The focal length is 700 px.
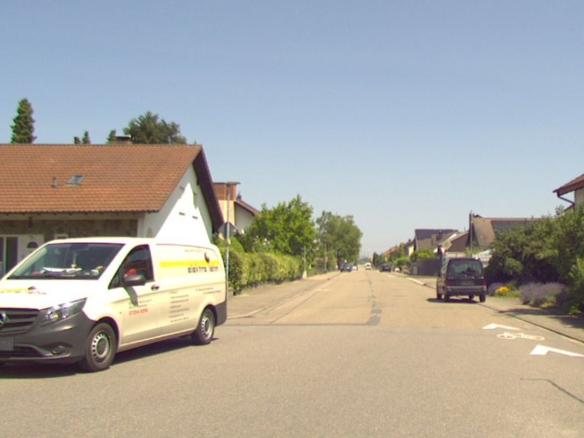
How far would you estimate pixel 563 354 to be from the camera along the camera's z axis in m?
11.6

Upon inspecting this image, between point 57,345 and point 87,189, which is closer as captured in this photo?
point 57,345

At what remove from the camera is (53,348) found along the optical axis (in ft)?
30.9

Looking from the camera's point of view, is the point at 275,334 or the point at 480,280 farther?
the point at 480,280

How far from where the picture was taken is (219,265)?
13.3 m

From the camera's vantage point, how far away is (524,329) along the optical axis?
1668 cm

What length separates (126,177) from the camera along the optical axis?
114ft

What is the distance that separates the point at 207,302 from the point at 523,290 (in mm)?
21879

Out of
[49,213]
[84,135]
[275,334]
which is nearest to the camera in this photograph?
[275,334]

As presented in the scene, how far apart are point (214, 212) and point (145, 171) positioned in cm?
881

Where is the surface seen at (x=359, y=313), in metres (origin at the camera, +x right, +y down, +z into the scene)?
(2.15, 2.88, 21.66)

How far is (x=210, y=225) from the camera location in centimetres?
4458

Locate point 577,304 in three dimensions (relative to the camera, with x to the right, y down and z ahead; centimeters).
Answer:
(846, 245, 1988)

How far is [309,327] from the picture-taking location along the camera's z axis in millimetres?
16892

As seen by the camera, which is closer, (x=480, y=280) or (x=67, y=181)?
(x=480, y=280)

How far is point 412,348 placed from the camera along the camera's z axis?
1220cm

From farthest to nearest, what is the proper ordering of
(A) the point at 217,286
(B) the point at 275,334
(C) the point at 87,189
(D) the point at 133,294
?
(C) the point at 87,189 > (B) the point at 275,334 > (A) the point at 217,286 > (D) the point at 133,294

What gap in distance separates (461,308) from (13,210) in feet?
64.4

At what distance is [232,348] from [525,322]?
395 inches

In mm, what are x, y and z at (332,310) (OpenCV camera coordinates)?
(1427, 3030, 23670)

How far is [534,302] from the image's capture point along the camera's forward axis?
2498 cm

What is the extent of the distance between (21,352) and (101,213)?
21967mm

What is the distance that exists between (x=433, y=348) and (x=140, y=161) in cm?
2717
